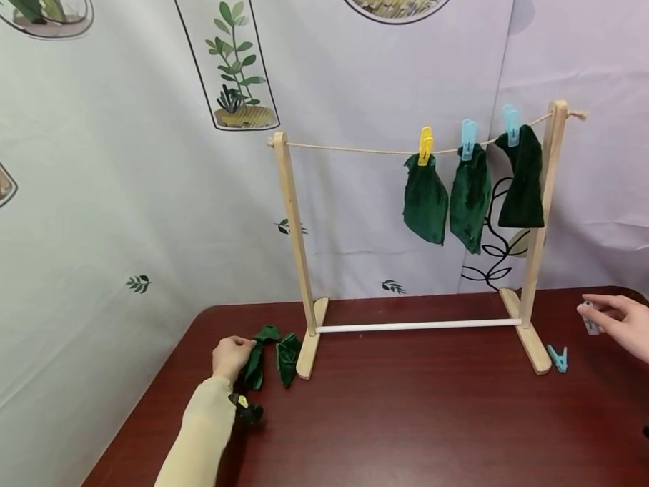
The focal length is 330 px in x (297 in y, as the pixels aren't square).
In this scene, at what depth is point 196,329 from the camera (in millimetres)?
800

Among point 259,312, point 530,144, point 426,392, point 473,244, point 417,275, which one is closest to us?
point 530,144

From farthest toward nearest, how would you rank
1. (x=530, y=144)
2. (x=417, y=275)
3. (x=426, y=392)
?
(x=417, y=275), (x=426, y=392), (x=530, y=144)

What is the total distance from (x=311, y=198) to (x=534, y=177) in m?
0.37

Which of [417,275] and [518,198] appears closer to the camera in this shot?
[518,198]

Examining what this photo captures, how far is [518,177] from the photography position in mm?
420

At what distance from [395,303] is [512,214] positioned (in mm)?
378

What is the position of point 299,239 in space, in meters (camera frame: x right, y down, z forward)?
(-0.040, -0.006, 0.547)

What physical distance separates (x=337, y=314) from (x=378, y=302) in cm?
10.3

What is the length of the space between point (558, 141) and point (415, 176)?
18.5cm

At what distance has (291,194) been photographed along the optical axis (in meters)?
0.50

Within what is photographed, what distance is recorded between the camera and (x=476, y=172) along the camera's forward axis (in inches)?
16.89

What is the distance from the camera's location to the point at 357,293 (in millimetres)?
775

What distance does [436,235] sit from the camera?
50.6 centimetres

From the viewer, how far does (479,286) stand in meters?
0.71

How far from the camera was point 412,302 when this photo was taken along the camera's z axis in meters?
0.74

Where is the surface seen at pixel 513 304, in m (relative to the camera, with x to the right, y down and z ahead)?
(0.404, 0.145, 0.664)

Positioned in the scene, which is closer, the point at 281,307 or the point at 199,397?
the point at 199,397

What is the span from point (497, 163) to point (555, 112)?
0.580ft

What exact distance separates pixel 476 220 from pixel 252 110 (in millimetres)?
398

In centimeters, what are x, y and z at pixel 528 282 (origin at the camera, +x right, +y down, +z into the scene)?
(35.1, 7.4, 53.2)

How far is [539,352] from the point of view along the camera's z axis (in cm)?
54.2

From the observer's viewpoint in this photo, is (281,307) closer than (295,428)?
No
